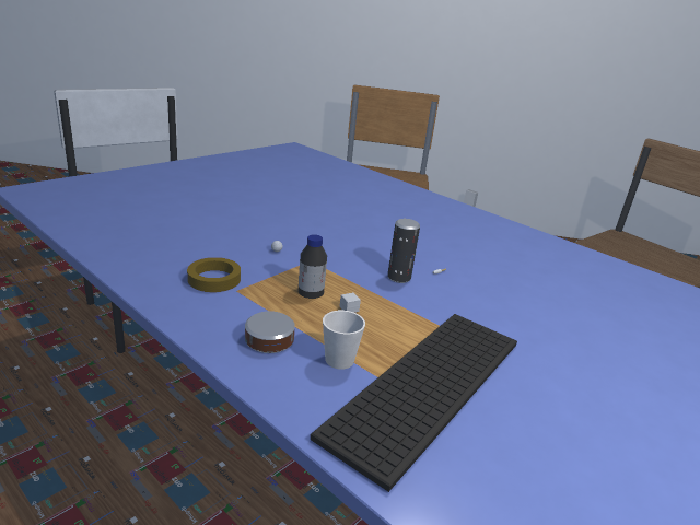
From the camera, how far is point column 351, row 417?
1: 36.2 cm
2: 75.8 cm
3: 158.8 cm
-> 2
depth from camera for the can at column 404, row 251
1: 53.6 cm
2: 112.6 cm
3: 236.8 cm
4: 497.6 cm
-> 2
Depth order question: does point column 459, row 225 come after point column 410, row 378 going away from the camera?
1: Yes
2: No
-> 1
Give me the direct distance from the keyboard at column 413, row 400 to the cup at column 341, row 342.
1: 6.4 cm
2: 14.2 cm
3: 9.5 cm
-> 2
